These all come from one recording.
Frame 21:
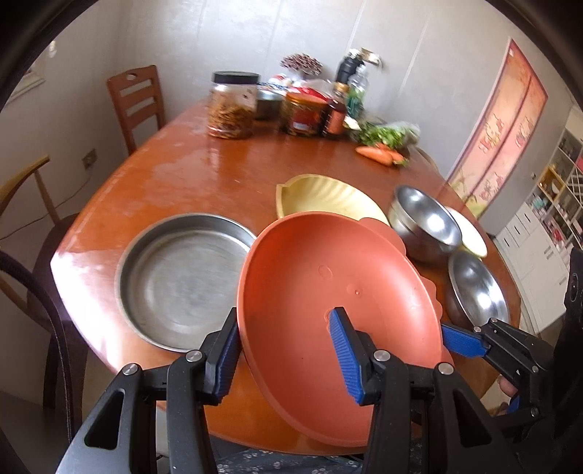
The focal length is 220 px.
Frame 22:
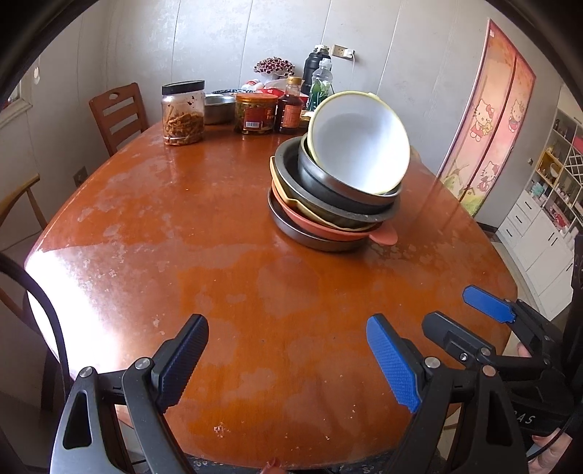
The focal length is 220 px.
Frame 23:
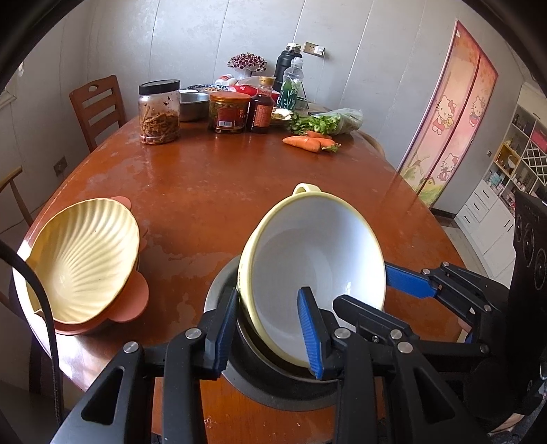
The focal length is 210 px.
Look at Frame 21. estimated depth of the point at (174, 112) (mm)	1002
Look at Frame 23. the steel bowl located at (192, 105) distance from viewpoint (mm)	478
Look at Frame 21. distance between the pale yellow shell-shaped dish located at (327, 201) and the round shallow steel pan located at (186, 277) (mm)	215
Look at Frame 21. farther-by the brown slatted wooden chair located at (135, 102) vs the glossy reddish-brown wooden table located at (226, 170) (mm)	380
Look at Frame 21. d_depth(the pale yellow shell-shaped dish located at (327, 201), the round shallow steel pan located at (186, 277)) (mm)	118
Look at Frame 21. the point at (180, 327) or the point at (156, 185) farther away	point at (156, 185)
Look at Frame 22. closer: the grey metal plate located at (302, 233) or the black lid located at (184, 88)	grey metal plate
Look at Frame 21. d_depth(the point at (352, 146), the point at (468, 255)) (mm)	270
